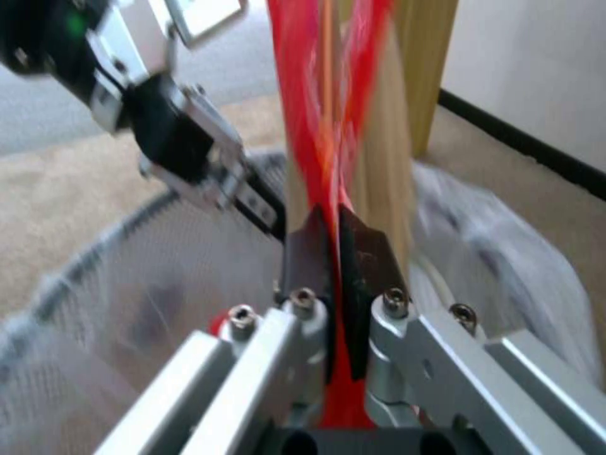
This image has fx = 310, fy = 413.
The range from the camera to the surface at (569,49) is 90 cm.
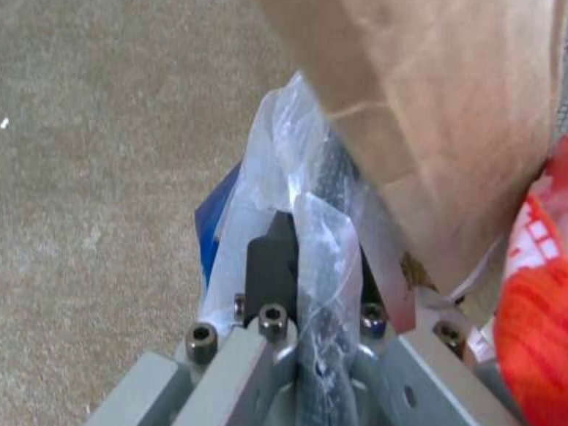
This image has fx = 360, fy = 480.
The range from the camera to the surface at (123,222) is 46 cm.
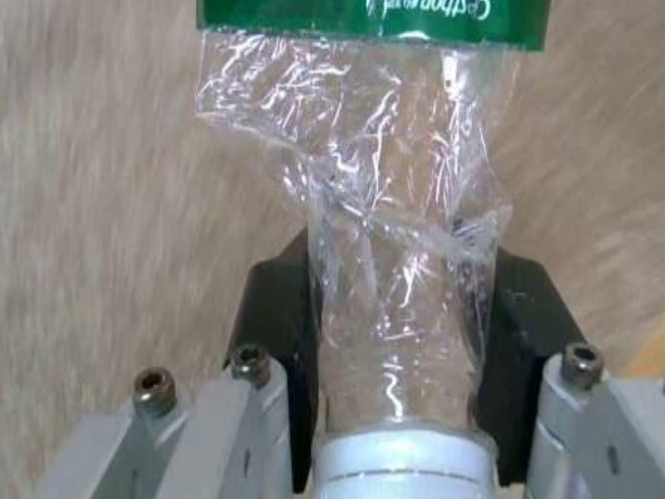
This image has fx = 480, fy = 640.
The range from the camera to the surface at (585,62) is 27 cm.
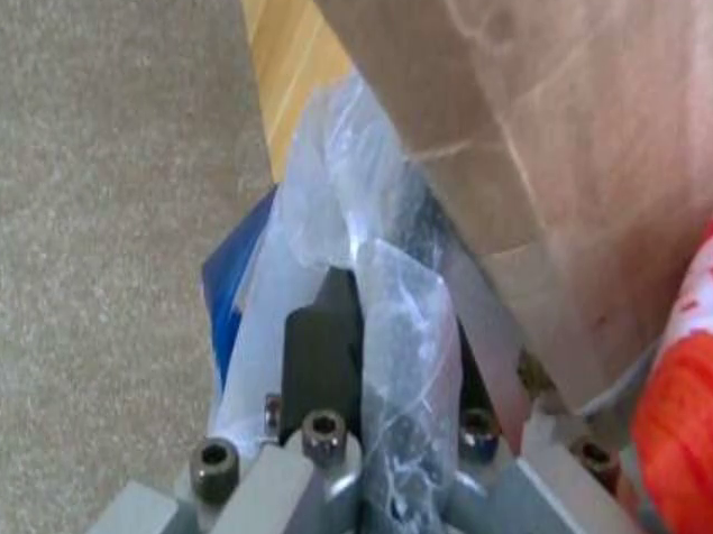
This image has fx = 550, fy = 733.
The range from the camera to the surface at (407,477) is 10 cm.
